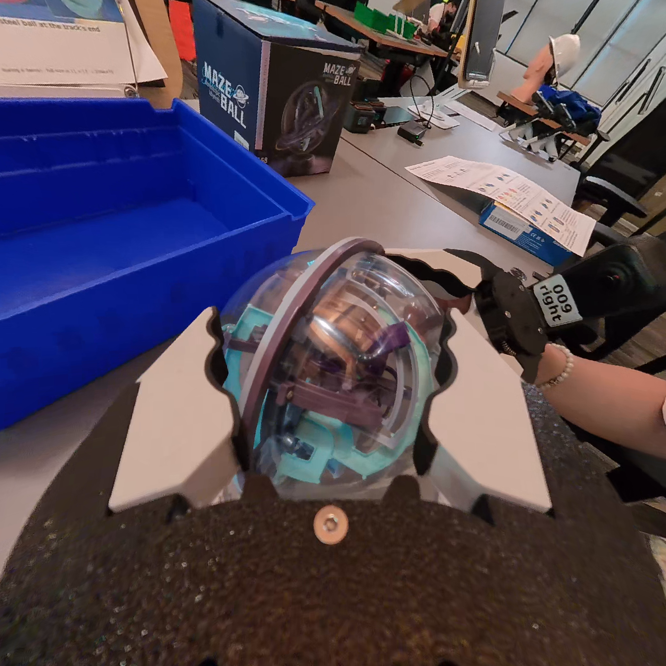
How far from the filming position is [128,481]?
2.37 inches

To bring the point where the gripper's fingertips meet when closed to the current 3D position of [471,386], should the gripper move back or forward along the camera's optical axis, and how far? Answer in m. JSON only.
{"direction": "back", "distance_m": 0.067}

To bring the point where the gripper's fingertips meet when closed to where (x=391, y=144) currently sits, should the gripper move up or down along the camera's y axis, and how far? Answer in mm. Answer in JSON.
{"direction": "up", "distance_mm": 494}

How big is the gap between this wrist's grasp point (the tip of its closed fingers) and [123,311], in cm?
14.1

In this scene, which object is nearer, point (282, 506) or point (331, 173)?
point (282, 506)

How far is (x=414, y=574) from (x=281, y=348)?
84 mm

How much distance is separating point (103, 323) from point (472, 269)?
0.271m

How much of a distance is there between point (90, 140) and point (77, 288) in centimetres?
22.5

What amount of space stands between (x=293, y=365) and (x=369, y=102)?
0.881 meters

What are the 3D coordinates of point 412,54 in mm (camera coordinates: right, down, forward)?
(838, -2946, 2953)

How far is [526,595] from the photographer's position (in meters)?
0.042

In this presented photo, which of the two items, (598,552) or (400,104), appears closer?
(598,552)

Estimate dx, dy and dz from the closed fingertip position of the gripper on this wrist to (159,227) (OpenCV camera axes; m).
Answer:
(-0.202, -0.109, 0.173)

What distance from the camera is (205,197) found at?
354 mm

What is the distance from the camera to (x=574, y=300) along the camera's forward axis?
21.6 cm

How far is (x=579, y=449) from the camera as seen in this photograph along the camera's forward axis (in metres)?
0.067

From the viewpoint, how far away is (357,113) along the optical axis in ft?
2.234

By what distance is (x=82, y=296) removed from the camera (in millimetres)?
152

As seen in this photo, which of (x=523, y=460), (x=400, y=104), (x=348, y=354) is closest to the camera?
(x=523, y=460)

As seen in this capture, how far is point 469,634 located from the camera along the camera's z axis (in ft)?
0.127

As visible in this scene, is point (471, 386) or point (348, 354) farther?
point (348, 354)

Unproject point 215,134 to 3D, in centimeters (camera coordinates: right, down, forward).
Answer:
(-12.4, -21.0, 29.6)

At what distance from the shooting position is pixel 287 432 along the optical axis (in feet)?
0.406

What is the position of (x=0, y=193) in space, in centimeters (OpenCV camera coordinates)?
(-29.3, -12.3, 24.6)

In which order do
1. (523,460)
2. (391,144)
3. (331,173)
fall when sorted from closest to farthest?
(523,460), (331,173), (391,144)

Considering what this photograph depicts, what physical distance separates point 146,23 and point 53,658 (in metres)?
0.461

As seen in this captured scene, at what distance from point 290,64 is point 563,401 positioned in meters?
0.520
